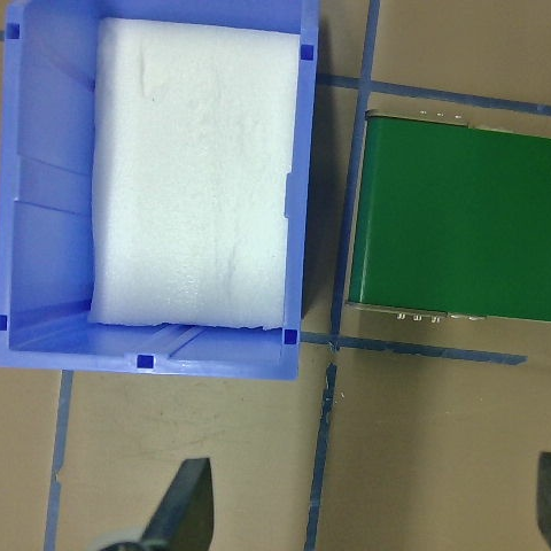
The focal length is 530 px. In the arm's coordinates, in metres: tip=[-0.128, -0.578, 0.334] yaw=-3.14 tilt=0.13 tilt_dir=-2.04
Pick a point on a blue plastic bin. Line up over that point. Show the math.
Blue plastic bin: at (44, 272)
Spot straight below the gripper: (323, 341)
Offset right in the picture ≈ -0.208 m
Offset up in the picture ≈ 0.066 m
Picture right, in the arm's axes = (cos(yaw), sin(yaw)) = (cos(-3.14), sin(-3.14)) = (-1.000, -0.002)
Picture up, in the arm's axes = (-sin(yaw), cos(yaw)) = (0.002, -1.000)
Move = offset right × picture right + offset up × picture up = -0.208 × (-1.000, -0.002) + 0.066 × (0.002, -1.000) = (0.208, -0.066) m
Goal = tip + move = (-0.128, -0.578) + (0.208, -0.066) = (0.080, -0.644) m
Length of the move = √(0.208² + (-0.066)²) = 0.218 m
Lined up before the move (within 0.02 m)? 0.218 ≥ 0.02, so no
